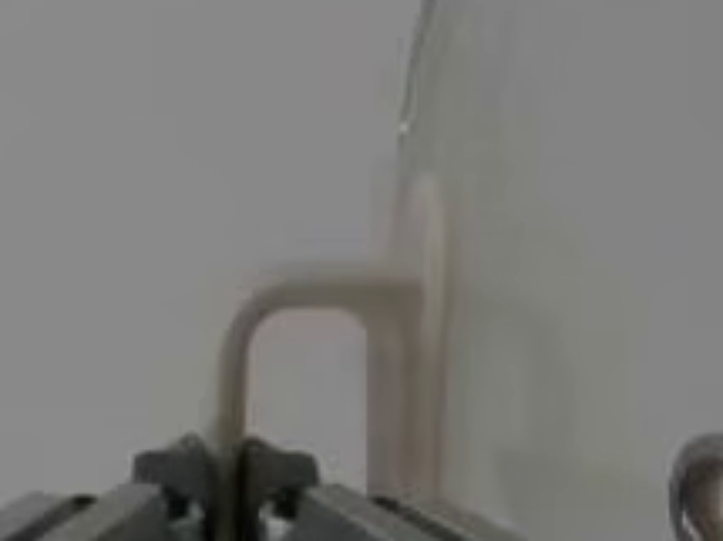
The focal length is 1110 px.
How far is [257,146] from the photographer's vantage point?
1.692 ft

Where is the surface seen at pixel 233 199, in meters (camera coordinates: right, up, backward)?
(-0.061, 0.033, -0.517)

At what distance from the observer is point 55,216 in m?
0.509

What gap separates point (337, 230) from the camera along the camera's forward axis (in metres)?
0.527

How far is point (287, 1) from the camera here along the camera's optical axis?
0.511 m

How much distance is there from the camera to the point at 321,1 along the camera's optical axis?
1.682 ft

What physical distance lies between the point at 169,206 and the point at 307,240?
6.7 centimetres

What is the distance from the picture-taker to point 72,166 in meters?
0.507

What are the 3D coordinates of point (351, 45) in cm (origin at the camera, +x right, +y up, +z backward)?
(-0.6, 10.5, -51.7)

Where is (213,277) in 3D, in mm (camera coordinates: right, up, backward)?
(-71, -3, -522)

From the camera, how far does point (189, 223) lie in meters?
0.516

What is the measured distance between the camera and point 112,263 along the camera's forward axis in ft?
1.687

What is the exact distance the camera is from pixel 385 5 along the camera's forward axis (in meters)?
0.518
